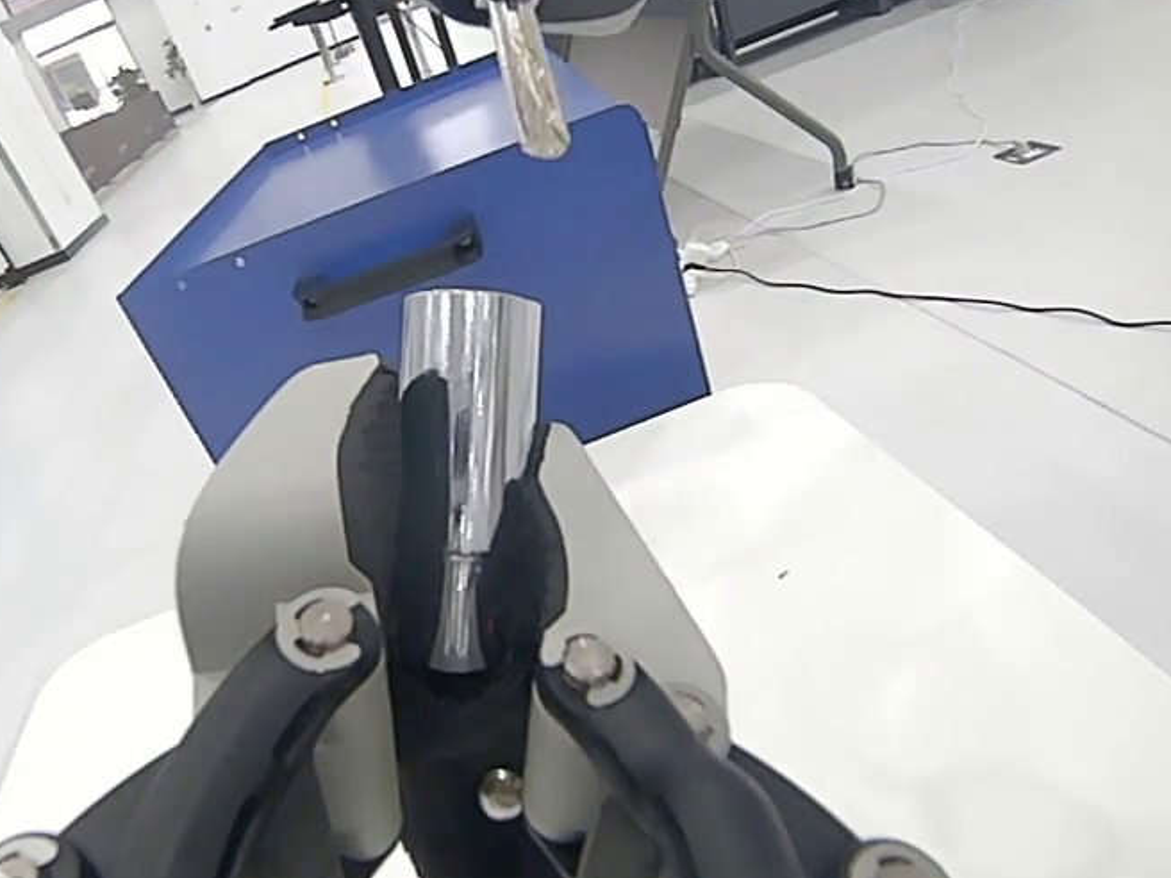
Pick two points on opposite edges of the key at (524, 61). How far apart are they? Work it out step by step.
Real size ≈ 2.3 cm
Edge pixels: (512, 7), (548, 159)
Size in the image = √((548 - 512)² + (159 - 7)²) = 156 px
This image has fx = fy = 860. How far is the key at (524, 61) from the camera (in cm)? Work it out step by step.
Depth = focal length × real size / size in the image = 860 × 2.3 / 156 = 12.7 cm
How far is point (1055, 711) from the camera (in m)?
0.342
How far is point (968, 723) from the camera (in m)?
0.352
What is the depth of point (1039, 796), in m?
0.315
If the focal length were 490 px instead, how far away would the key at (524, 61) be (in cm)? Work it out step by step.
Depth = focal length × real size / size in the image = 490 × 2.3 / 156 = 7.2 cm
